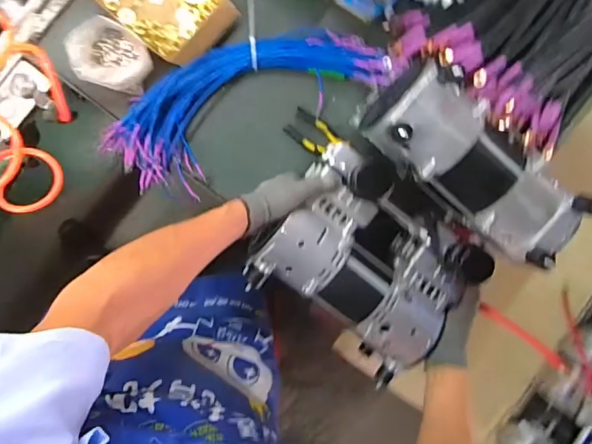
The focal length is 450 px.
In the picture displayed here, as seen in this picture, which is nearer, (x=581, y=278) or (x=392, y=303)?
(x=392, y=303)

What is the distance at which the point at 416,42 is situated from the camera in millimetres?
717

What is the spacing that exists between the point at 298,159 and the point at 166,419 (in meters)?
0.43

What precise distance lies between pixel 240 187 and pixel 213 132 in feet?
0.33

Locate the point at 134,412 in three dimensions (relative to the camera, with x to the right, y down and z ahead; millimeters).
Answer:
(-145, 169, 419)

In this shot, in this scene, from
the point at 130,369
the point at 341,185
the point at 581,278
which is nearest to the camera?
the point at 130,369

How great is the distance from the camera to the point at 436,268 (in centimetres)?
67.6

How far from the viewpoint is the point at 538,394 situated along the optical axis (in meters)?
1.28

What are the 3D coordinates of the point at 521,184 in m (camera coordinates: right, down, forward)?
(0.284, -0.050, 0.569)

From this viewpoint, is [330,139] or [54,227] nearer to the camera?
[330,139]

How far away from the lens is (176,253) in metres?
0.49

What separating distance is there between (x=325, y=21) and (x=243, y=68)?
16.5cm

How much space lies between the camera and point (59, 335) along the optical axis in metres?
0.33

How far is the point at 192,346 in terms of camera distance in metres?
0.62

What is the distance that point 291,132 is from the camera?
719mm

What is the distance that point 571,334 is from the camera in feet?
4.38

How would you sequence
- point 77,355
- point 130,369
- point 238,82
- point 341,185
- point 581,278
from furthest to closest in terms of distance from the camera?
point 581,278 > point 238,82 > point 341,185 > point 130,369 > point 77,355

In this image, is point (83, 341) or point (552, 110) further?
point (552, 110)

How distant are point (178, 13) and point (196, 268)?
1.310ft

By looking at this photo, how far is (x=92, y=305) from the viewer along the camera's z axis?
387mm

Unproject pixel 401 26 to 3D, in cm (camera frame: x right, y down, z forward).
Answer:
(17.3, -32.3, 71.1)

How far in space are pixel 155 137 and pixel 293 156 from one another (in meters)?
0.22

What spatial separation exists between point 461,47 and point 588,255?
91.5 centimetres
